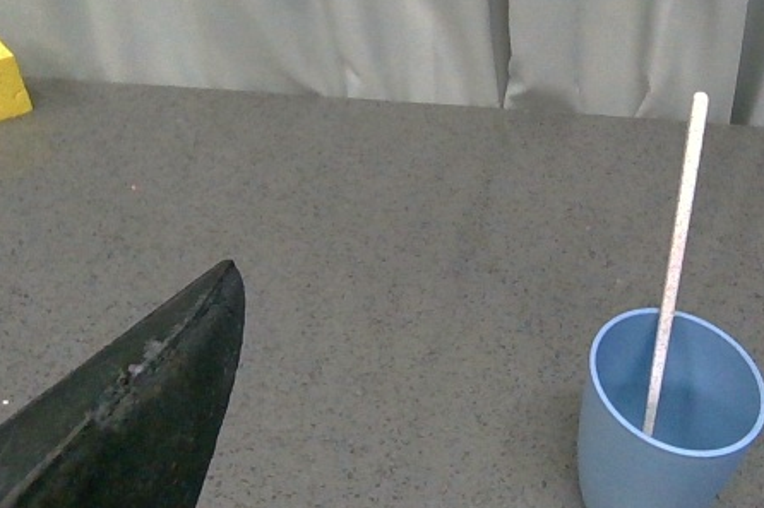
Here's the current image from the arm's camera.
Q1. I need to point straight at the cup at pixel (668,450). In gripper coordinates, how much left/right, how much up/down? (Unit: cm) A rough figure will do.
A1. 7 cm to the right; 17 cm down

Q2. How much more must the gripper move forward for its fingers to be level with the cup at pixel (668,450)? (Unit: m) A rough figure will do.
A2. Around 0.10 m

